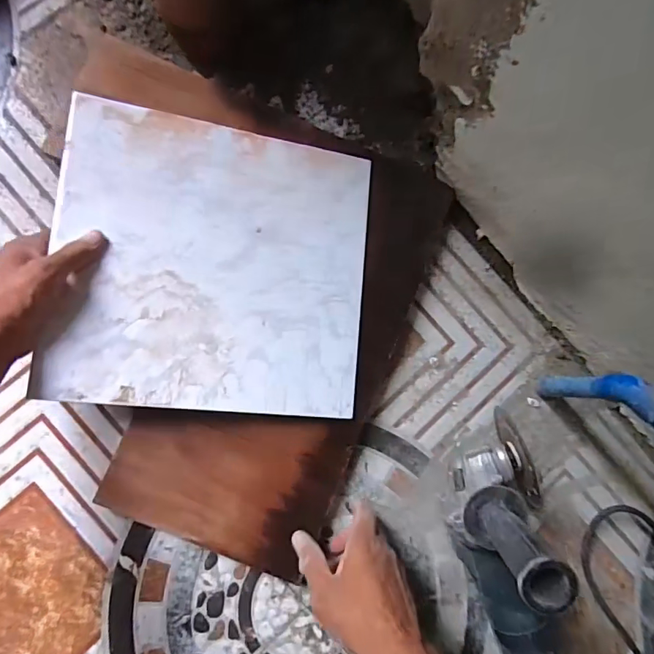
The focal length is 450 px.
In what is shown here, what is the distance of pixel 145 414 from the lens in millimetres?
448

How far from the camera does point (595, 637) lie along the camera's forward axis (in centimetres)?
48.5

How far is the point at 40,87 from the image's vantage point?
50.3 cm

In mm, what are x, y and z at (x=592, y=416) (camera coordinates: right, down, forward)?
(301, 102, 514)

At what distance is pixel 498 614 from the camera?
1.414 feet

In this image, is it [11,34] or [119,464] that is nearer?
[119,464]

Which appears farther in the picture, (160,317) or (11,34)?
(11,34)

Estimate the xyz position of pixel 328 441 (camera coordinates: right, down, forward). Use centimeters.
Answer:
(0.2, 11.8, 46.8)

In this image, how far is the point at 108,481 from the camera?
451 mm

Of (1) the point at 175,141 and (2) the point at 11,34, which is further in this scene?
(2) the point at 11,34

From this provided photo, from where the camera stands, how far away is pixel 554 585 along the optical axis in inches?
11.77

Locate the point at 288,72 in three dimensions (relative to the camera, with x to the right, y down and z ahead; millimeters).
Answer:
(-46, -302, 538)

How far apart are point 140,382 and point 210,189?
19.7 cm

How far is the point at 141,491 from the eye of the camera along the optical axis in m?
0.448

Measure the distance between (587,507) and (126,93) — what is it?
66.8cm

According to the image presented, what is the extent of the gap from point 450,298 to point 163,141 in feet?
1.131

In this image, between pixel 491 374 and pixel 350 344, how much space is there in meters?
0.171

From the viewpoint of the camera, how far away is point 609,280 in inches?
15.78

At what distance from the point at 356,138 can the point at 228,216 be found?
19.0 cm

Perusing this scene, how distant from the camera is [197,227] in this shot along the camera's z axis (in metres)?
0.442

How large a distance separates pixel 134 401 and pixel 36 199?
0.258 meters
